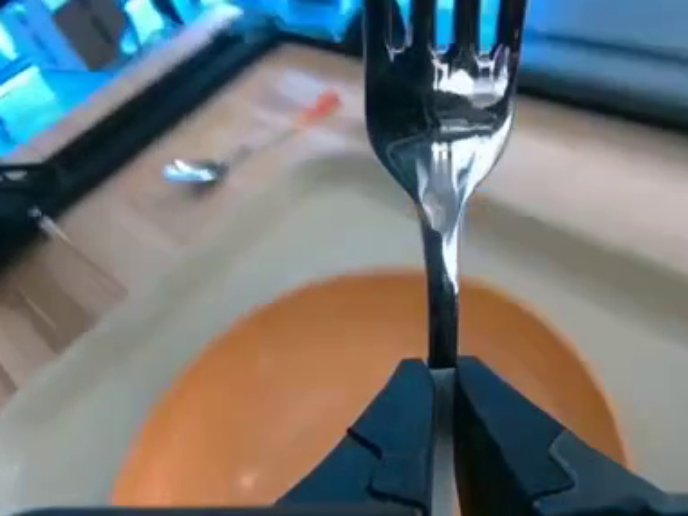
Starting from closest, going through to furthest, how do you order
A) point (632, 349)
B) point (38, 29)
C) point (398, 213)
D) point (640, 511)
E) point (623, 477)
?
point (640, 511)
point (623, 477)
point (632, 349)
point (398, 213)
point (38, 29)

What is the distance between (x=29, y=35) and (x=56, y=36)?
0.215m

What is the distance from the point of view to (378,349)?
0.338 m

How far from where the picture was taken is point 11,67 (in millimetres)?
3303

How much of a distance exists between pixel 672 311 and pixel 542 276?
7.5 cm

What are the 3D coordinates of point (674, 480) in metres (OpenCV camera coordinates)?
(0.149, 0.100, 0.249)

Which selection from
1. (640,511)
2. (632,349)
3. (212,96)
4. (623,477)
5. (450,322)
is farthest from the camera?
(212,96)

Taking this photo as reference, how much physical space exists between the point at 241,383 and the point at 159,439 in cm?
5.2

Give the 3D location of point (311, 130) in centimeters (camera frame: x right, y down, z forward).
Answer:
(-2.8, -11.4, 53.5)

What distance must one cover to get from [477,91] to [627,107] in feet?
1.206

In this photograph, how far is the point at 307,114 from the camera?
0.553 meters

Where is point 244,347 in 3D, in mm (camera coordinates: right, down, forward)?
(-57, 53, 346)

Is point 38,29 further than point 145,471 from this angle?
Yes

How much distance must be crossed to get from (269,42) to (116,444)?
471mm

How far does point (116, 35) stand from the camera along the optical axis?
10.371 feet

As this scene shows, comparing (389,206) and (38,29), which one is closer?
(389,206)

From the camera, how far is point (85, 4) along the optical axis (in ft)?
9.867

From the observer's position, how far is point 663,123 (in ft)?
1.297

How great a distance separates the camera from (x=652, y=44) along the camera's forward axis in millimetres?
466

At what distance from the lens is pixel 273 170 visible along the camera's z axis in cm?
51.1

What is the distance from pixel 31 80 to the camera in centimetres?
328.5

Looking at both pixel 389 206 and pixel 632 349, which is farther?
pixel 389 206

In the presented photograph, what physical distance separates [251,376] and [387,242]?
13.2 centimetres
